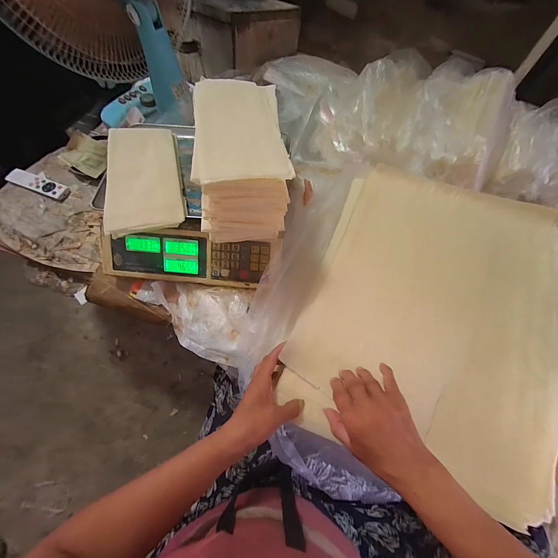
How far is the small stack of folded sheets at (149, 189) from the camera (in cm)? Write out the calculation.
Edge pixels: (146, 128), (145, 231)
True size: about 18.4 cm
Size in the image = sqrt((146 - 145)^2 + (231 - 128)^2) = 103 px
Focal length: about 270 px
Depth = focal length * true size / size in the image = 270 * 18.4 / 103 = 48.2 cm
